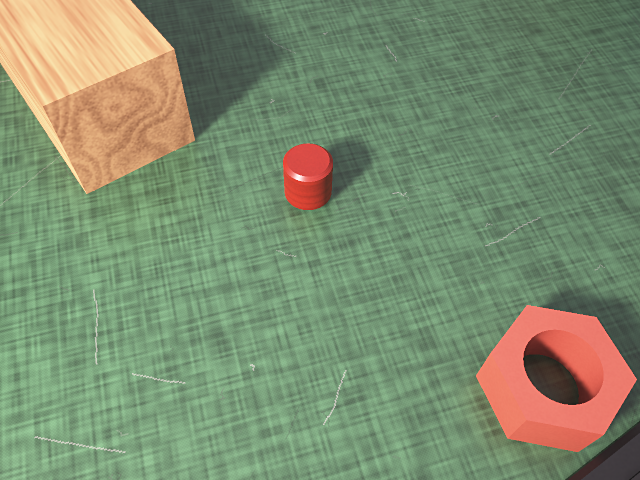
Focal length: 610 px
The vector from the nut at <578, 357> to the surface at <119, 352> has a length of 0.155 metres.
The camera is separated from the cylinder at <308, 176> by 0.226 metres.
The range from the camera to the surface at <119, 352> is 0.209 metres.
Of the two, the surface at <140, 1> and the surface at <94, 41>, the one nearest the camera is the surface at <94, 41>.
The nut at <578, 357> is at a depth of 0.200 metres.
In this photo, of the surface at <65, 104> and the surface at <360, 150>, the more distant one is the surface at <360, 150>.
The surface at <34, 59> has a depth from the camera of 0.218 metres.
